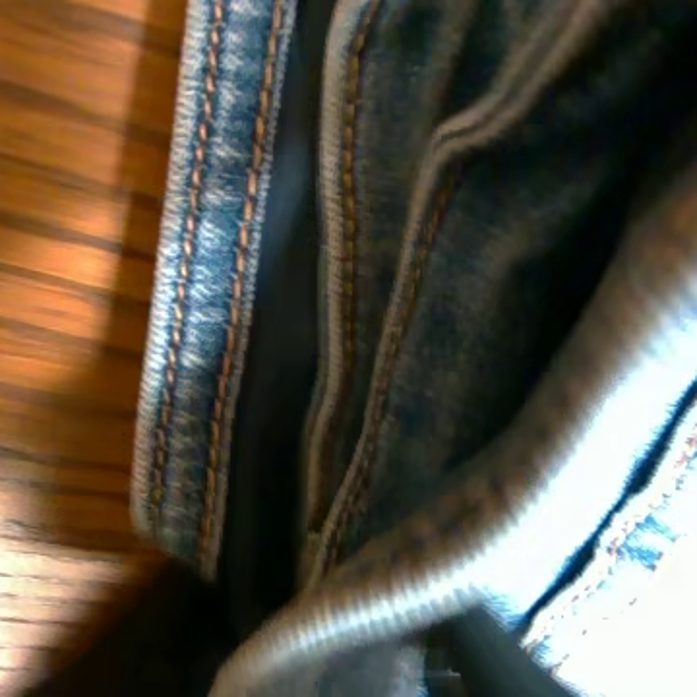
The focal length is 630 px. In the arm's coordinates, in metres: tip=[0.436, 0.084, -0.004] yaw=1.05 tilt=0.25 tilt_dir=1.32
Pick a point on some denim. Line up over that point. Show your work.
Denim: at (606, 200)
Spot straight below the gripper: (304, 572)
Offset right in the picture: about 0.036 m
Offset up in the picture: about 0.055 m
Picture right, in the arm's axes = (cos(yaw), sin(yaw)) = (cos(1.05), sin(1.05)) = (0.498, 0.867)
Picture up, in the arm's axes = (-sin(yaw), cos(yaw)) = (-0.867, 0.498)
Move = offset right * picture right + offset up * picture up = 0.036 * (0.498, 0.867) + 0.055 * (-0.867, 0.498) = (-0.030, 0.059) m
Goal = tip + move = (0.436, 0.084) + (-0.030, 0.059) = (0.406, 0.143) m
Distance to move = sqrt((-0.030)^2 + 0.059^2) = 0.066 m
Lined up before moving (within 0.02 m)? 0.066 >= 0.02, so no
